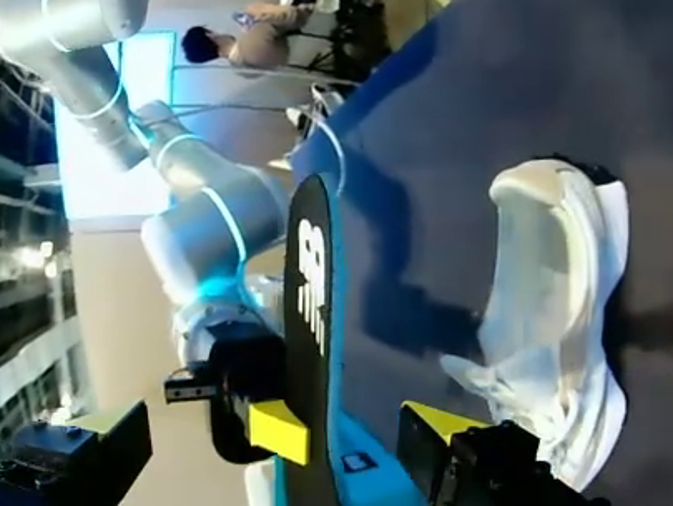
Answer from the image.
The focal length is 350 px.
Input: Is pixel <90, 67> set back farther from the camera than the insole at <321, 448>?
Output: Yes.
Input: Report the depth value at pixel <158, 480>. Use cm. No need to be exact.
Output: 187
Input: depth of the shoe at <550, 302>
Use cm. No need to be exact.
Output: 21
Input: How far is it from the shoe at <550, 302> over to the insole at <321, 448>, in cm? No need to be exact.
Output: 18
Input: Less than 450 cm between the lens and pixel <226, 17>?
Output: Yes.
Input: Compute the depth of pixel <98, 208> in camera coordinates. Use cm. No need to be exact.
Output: 166
